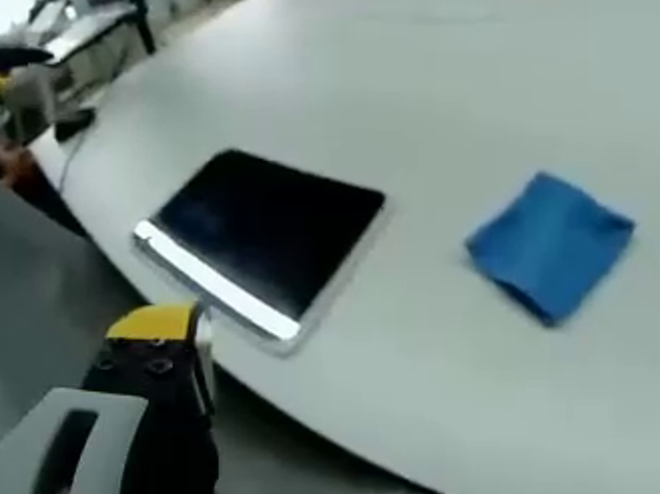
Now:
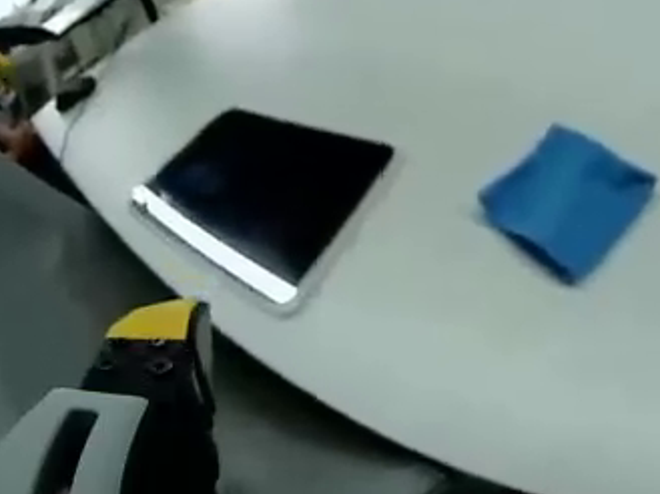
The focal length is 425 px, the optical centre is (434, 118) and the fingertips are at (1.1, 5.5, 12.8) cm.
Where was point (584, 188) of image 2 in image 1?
[567, 235]
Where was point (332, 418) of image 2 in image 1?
[329, 451]
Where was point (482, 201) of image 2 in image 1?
[469, 248]
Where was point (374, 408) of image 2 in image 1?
[369, 441]
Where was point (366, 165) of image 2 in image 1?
[359, 211]
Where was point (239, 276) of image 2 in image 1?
[241, 312]
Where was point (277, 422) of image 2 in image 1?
[278, 455]
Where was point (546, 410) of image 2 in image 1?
[532, 444]
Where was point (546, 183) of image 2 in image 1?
[531, 231]
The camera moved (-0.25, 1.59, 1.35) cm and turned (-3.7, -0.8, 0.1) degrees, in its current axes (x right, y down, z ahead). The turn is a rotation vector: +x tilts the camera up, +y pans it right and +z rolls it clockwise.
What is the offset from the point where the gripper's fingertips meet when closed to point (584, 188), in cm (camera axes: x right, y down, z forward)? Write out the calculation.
Match in image 1: (567, 235)
Lens distortion: too large to triangulate
Estimated depth ≈ 26.6 cm
Right of the camera ≈ 9.9 cm
Down from the camera ≈ 4.6 cm
From the fingertips = (right, down, depth) - fingertips = (9.9, 4.6, 26.6) - (1.1, 5.5, 12.8) = (8.8, -0.9, 13.8) cm
Between the fingers? no
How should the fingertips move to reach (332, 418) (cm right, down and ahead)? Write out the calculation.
Match in image 1: (329, 451)
Lens distortion: too large to triangulate
Estimated depth ≈ 17.8 cm
Right of the camera ≈ -5.4 cm
Down from the camera ≈ 15.8 cm
From the fingertips = (right, down, depth) - fingertips = (-5.4, 15.8, 17.8) - (1.1, 5.5, 12.8) = (-6.5, 10.3, 5.0) cm
Between the fingers? no
